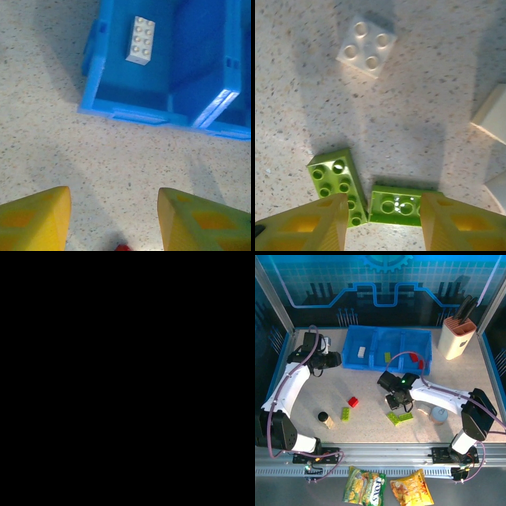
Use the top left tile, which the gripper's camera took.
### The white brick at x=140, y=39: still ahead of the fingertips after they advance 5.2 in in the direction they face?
Yep

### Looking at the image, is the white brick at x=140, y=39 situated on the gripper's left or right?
right

